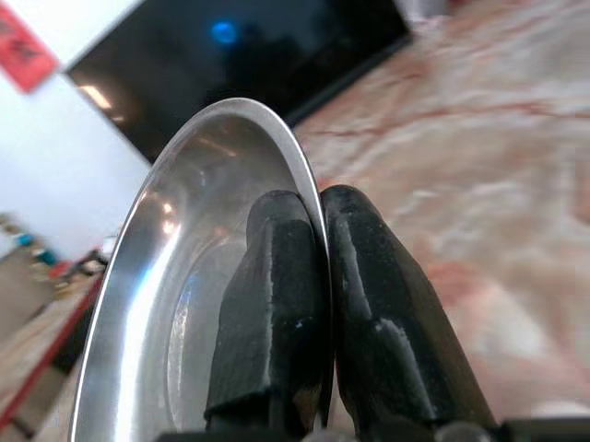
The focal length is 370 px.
From the surface at (146, 329) to the surface at (282, 129) it is 15.0 cm.
From the surface at (508, 116) to the surface at (501, 138) it is 3.8 cm.
From the surface at (142, 253) to the surface at (334, 265) it is 17.1 cm.
Given the surface at (142, 253) and the surface at (508, 116), the farther one from the lens is the surface at (508, 116).
